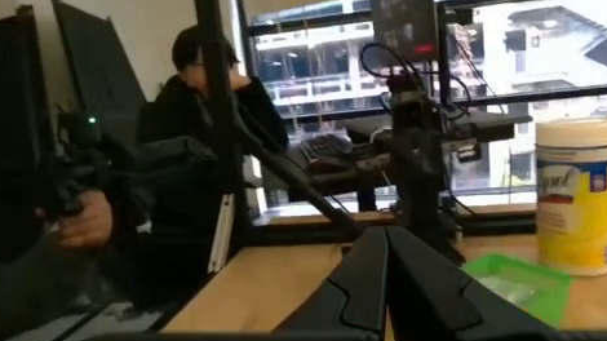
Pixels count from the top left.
[request] Compare the surface at column 439, row 16 with the surface at column 23, row 93: which one is closer to the camera?
[reply] surface at column 439, row 16
[request] Could you work out the distance between the surface at column 553, row 47 and the surface at column 439, row 16? I need it in centimeters.
[reply] 272
[request] Estimate the camera's range to the surface at column 603, row 48. I need it in centimeters.
[reply] 322
[request] I need to know: is the surface at column 549, row 175 over 32cm from the camera?
[reply] Yes.
[request] Please tell me the depth of the surface at column 93, row 17 as seen from the camera. I need it in centimeters.
[reply] 312
[request] Estimate the real-world distance between the surface at column 549, row 175 and the surface at column 603, row 48. I need it in centimeters.
[reply] 358
[request] At what distance from the camera does the surface at column 563, row 82 appear? I need it in centimeters.
[reply] 334
[request] Depth of the surface at column 553, row 47 from the viewer? I need it in centimeters.
[reply] 333
